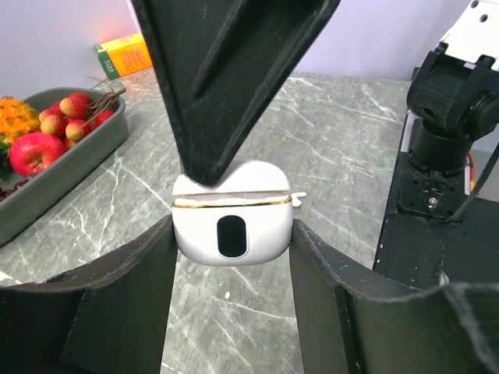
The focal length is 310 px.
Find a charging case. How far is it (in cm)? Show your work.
Pixel: (235, 222)
Edges: (172, 213), (291, 213)
Span in the image = 291 − 172 = 119 px
Actual span ≈ 5.1 cm
Distance from the camera = focal length × actual span ÷ span in the image = 310 × 5.1 ÷ 119 = 13.3 cm
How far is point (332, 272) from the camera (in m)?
0.09
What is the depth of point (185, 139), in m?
0.11
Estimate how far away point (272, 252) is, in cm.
13.2
